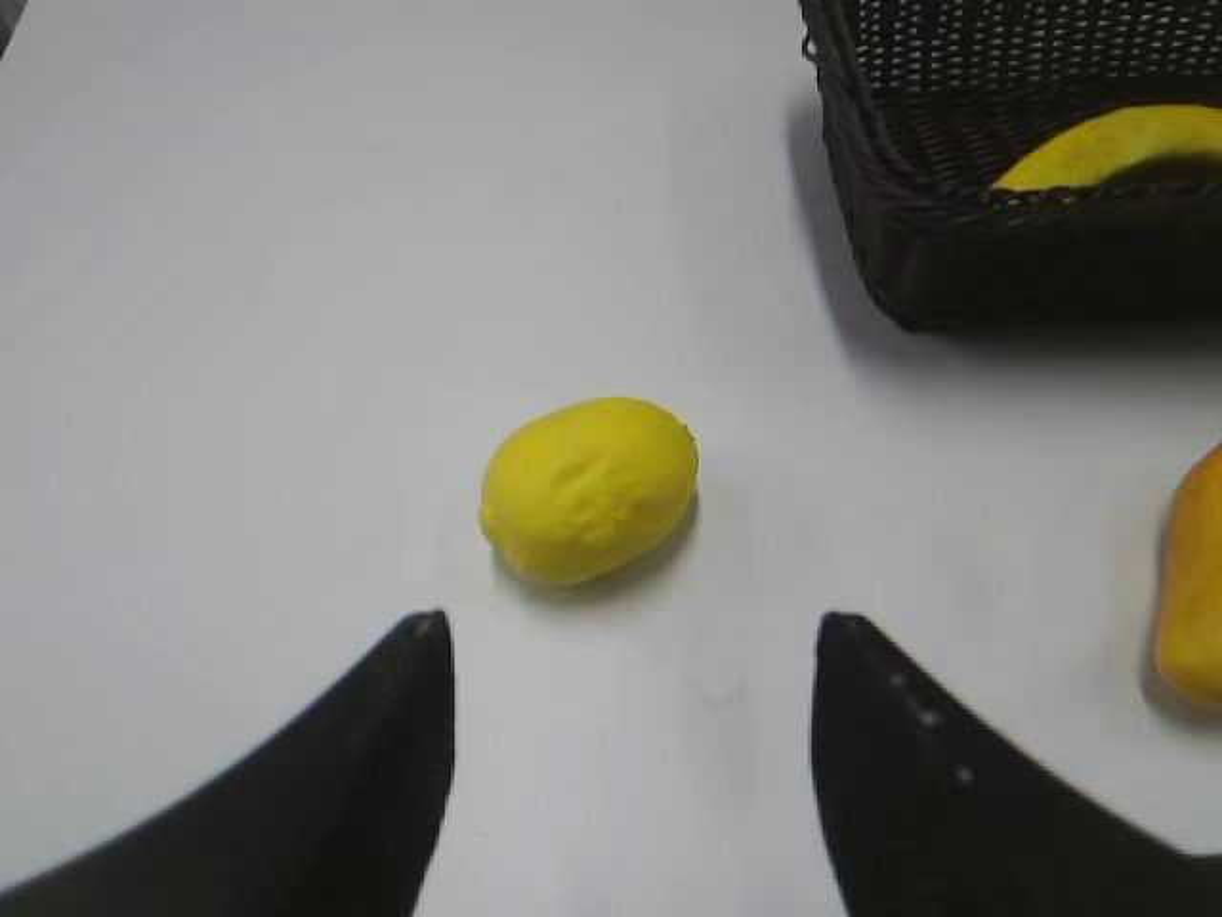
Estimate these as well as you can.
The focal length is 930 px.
Estimate the small rounded yellow fruit's real width, not how big it looks in the image.
(A) 8.4 cm
(B) 17.7 cm

A

What's the depth to the banana?
(A) 75.7 cm
(B) 261.7 cm
(C) 40.7 cm
(D) 140.8 cm

C

How far is the small rounded yellow fruit from me, looking through this camera?
(A) 32.4 cm
(B) 55.6 cm
(C) 18.9 cm

A

